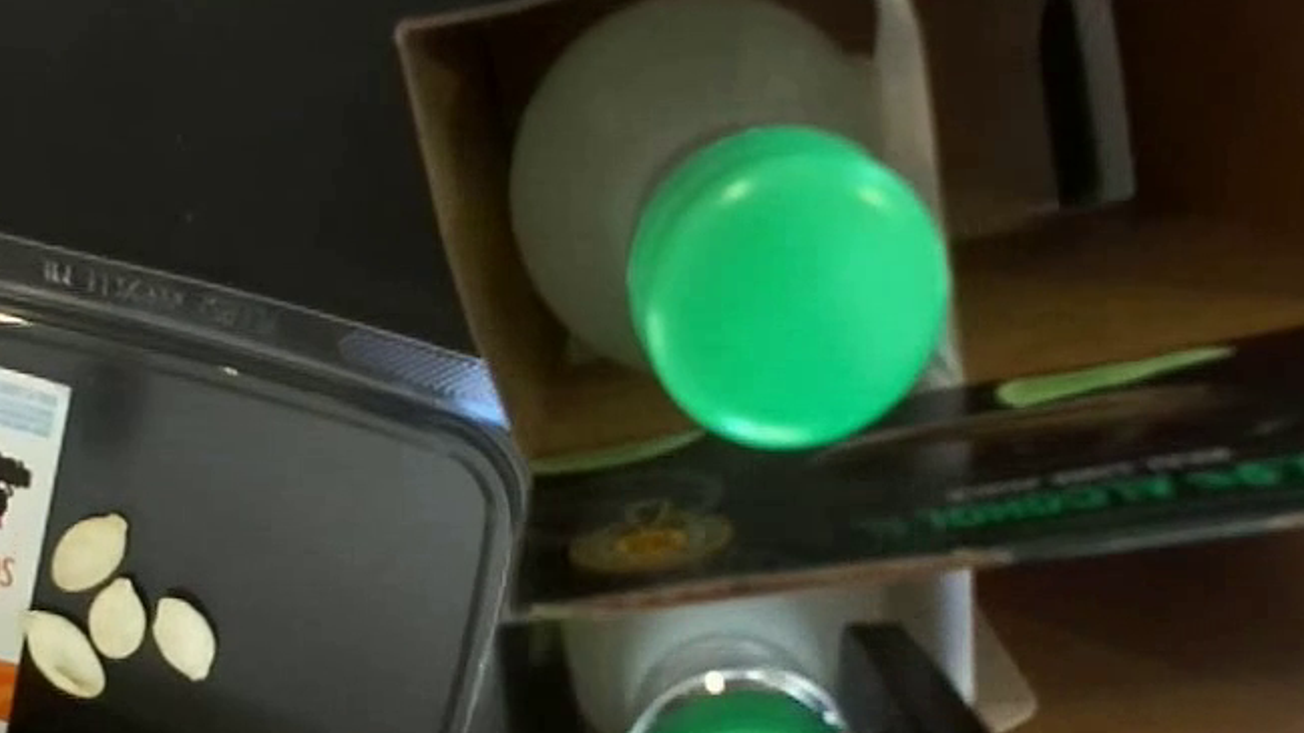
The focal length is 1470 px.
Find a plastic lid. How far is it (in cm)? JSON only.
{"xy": [784, 254], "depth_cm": 12.9}
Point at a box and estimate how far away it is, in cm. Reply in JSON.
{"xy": [1160, 19], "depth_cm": 24.6}
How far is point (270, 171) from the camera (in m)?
0.283
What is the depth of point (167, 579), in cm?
31.0
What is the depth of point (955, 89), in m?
0.269
